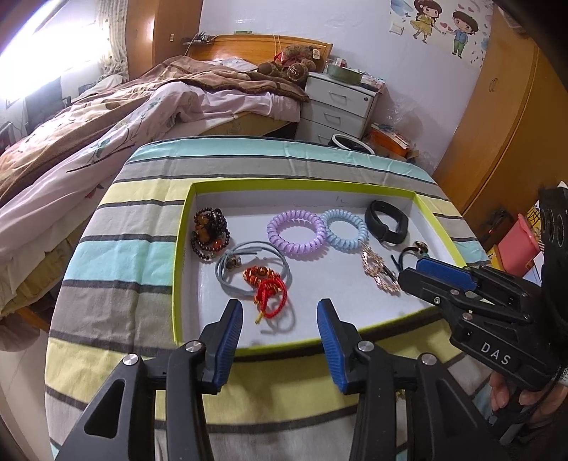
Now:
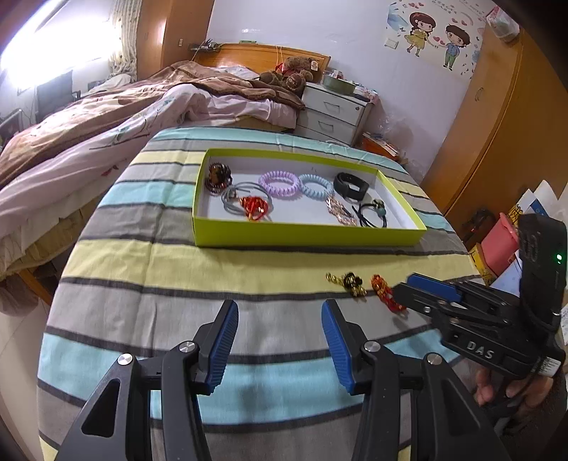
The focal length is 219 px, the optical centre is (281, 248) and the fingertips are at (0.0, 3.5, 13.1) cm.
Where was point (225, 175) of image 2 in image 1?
[219, 228]
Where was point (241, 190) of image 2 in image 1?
[244, 254]
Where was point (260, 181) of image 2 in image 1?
[269, 232]
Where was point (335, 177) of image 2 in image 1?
[366, 208]
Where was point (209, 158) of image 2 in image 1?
[195, 196]
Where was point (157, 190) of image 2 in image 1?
[128, 257]
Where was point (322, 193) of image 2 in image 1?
[355, 243]
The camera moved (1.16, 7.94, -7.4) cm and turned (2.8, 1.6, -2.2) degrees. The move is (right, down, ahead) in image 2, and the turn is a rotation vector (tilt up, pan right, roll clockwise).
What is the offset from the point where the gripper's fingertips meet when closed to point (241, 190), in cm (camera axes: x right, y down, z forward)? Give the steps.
Match in image 1: (244, 254)
Lens distortion: small
Corrected for the turn = (244, 254) rotated by (-2.8, -1.6, 2.2) degrees = (237, 263)
Parallax in y = 263 − 190 = 73 px
Pixels from centre = 263 − 248 = 15 px
Depth = (focal length × move down − pixels from centre × move ahead) / parallax = (219 × 7.94 − 15 × (-7.4)) / 73 = (1738.86 − (-111)) / 73 = 1849.86 / 73 = 25.3 cm
Right of the camera ≈ -4.9 cm
Down from the camera ≈ -6.9 cm
Offset = (right, down, depth) − fingertips = (-4.9, -6.9, 25.3) − (0.0, 3.5, 13.1) = (-4.9, -10.4, 12.2) cm
If I closed now, would that point be between the fingertips? no
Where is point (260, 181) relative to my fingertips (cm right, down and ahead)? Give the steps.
Match in image 1: (269, 232)
Lens distortion: small
Corrected for the turn = (269, 232) rotated by (-2.8, -1.6, 2.2) degrees = (263, 242)
Parallax in y = 242 − 181 = 61 px
Pixels from centre = 242 − 248 = -6 px
Depth = (focal length × move down − pixels from centre × move ahead) / parallax = (219 × 7.94 − (-6) × (-7.4)) / 61 = (1738.86 − 44.4) / 61 = 1694.46 / 61 = 27.8 cm
Right of the camera ≈ -2.9 cm
Down from the camera ≈ -8.9 cm
Offset = (right, down, depth) − fingertips = (-2.9, -8.9, 27.8) − (0.0, 3.5, 13.1) = (-2.9, -12.4, 14.7) cm
If I closed now, would that point be between the fingertips? no
